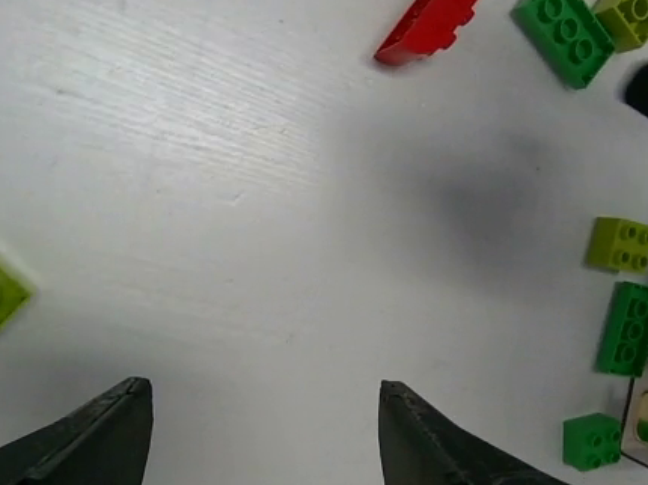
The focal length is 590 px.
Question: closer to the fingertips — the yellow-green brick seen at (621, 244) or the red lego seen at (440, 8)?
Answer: red lego

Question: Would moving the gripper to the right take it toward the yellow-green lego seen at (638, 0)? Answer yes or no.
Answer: Yes

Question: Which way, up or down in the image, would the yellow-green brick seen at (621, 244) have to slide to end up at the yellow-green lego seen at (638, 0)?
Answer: up

